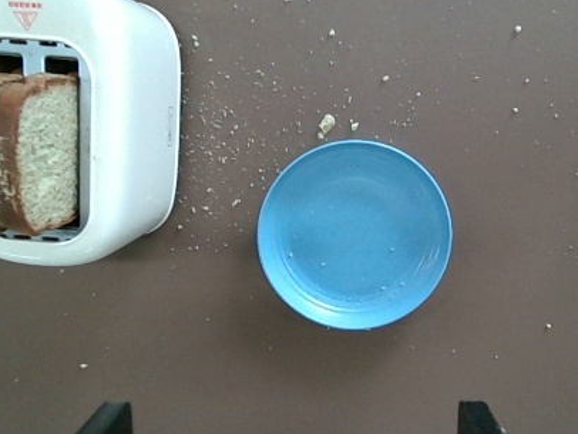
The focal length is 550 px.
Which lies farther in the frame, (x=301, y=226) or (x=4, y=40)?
(x=301, y=226)

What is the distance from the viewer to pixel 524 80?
0.54 m

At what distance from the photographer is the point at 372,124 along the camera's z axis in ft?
1.83

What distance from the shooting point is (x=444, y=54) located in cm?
53.8

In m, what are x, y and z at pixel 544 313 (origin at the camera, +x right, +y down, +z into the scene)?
(0.279, 0.106, 0.582)

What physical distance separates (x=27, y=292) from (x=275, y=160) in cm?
30.8

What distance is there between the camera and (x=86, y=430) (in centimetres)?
13.5

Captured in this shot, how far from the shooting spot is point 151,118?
1.584 feet

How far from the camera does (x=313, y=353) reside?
2.006ft

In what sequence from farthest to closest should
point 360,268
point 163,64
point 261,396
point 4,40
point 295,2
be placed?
1. point 261,396
2. point 360,268
3. point 295,2
4. point 163,64
5. point 4,40

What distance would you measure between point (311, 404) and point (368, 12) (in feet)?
1.40

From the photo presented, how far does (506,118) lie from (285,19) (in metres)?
0.24

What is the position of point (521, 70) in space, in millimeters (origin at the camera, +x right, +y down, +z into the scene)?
(235, -148, 535)

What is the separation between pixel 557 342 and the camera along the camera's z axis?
0.59 m

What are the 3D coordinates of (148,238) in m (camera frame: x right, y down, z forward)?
(-0.148, 0.022, 0.599)

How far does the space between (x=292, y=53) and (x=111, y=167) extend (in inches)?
8.83

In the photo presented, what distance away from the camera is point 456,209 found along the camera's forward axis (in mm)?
568

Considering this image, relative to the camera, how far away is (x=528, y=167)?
55.3 cm

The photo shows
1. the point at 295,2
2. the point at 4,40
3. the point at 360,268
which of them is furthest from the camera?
the point at 360,268

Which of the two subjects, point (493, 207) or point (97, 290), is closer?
point (493, 207)

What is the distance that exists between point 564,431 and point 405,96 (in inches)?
16.55

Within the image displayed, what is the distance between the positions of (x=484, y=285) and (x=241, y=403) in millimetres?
301

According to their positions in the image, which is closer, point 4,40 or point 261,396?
point 4,40
